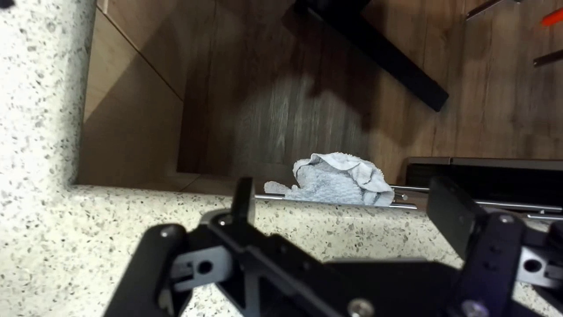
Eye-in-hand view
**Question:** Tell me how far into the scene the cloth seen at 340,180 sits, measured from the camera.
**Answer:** Approx. 392 mm.

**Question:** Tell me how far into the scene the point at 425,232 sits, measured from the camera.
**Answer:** Approx. 314 mm.

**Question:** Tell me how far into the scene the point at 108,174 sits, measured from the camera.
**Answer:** Approx. 415 mm.

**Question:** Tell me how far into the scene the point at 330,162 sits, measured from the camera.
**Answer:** Approx. 411 mm.

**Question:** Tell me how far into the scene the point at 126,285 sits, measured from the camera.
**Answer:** Approx. 85 mm.

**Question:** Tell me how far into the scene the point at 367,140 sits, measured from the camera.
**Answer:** Approx. 1211 mm.

